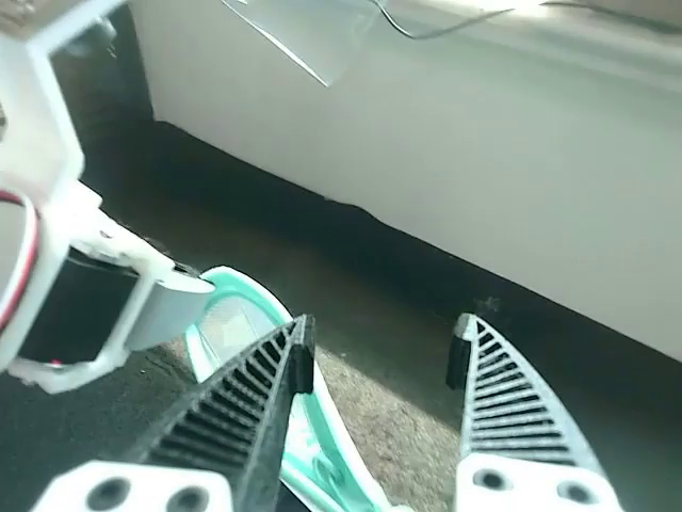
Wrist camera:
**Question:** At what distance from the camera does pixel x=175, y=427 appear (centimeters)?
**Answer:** I'd estimate 9.2 centimeters.

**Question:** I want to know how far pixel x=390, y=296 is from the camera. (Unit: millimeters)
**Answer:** Approximately 500 millimeters.

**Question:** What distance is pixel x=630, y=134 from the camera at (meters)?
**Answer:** 0.352 meters from the camera.

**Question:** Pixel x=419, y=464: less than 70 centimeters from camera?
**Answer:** Yes.

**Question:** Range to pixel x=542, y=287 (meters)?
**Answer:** It's about 0.471 meters away.

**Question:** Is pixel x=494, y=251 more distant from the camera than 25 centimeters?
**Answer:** Yes.

